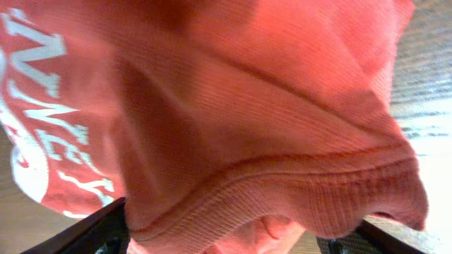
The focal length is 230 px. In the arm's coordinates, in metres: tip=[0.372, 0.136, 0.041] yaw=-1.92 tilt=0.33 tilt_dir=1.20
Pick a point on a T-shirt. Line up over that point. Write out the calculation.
T-shirt: at (195, 106)
Spot straight below the gripper: (223, 210)
Gap right in the image ≈ -0.009 m
Gap up in the image ≈ 0.046 m
Image right, in the arm's axes = (cos(yaw), sin(yaw)) = (cos(-1.92), sin(-1.92)) = (-0.342, -0.940)
Image up, in the arm's axes = (-sin(yaw), cos(yaw)) = (0.940, -0.342)
Move = gap right × image right + gap up × image up = -0.009 × (-0.342, -0.940) + 0.046 × (0.940, -0.342) = (0.046, -0.007) m
Target = tip + move = (0.372, 0.136) + (0.046, -0.007) = (0.418, 0.129) m
Length of the move = √(0.046² + (-0.007)²) = 0.047 m
Already lined up (within 0.02 m)? 0.047 ≥ 0.02, so no
